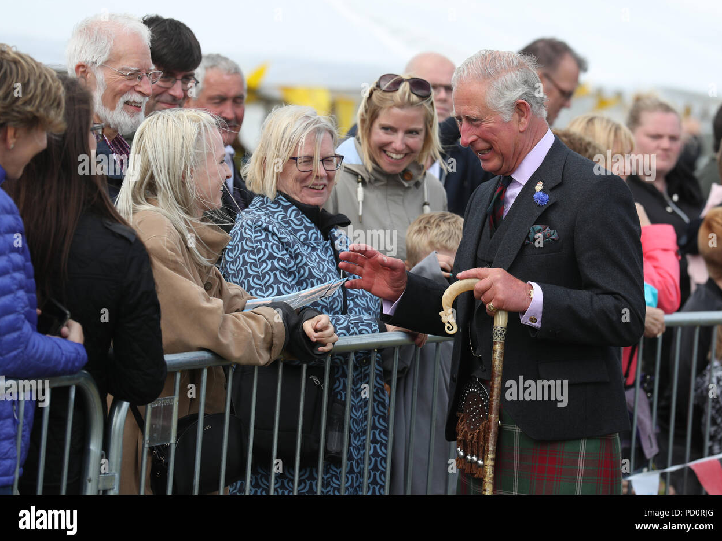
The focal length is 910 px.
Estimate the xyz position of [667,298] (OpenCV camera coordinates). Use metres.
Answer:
(1.63, 0.15, 4.85)

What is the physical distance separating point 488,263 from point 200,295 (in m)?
1.02

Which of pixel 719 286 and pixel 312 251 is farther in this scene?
pixel 719 286

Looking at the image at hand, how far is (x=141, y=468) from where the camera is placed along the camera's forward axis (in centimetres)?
312

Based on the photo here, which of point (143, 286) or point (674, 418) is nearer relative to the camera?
point (143, 286)

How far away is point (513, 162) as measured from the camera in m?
3.26

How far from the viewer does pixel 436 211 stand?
4.81m

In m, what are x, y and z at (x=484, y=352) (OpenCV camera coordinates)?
(0.44, 0.29, 3.25)

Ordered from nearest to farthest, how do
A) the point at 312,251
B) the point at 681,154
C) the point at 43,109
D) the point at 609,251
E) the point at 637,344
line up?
the point at 43,109 → the point at 609,251 → the point at 312,251 → the point at 637,344 → the point at 681,154

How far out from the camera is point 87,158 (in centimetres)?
278

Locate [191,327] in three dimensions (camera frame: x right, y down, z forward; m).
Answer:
(-0.58, 0.20, 3.16)

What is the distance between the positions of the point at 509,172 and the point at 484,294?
55 cm

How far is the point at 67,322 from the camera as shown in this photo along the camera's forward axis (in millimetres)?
2673

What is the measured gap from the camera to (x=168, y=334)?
10.3 feet

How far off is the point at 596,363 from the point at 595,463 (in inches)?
13.9

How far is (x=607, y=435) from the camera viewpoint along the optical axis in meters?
3.21

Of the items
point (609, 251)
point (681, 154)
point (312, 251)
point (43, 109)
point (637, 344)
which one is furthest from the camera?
point (681, 154)

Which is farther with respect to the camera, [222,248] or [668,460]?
[668,460]

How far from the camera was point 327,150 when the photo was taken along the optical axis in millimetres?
3990

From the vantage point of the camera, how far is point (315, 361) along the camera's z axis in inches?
144

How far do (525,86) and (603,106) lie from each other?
823 cm

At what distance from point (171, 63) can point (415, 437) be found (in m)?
2.21

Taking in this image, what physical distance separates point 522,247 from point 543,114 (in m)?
0.51
